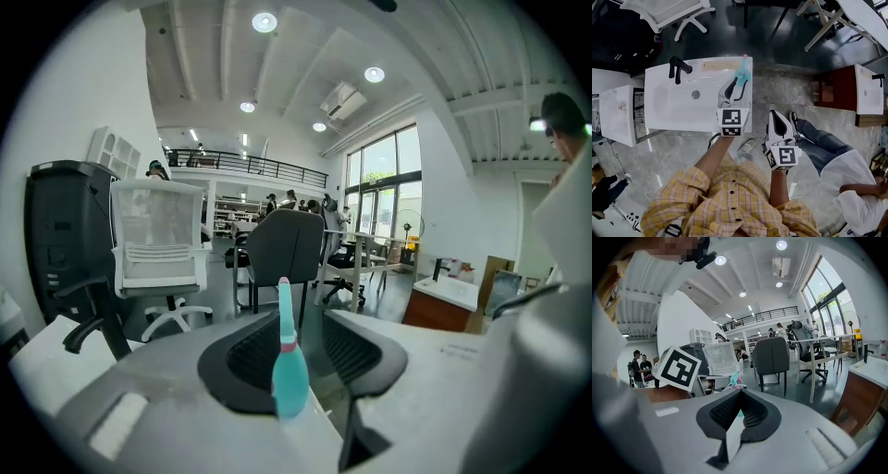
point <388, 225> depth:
12 ft
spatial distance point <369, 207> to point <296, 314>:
14 ft
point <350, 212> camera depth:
16 ft
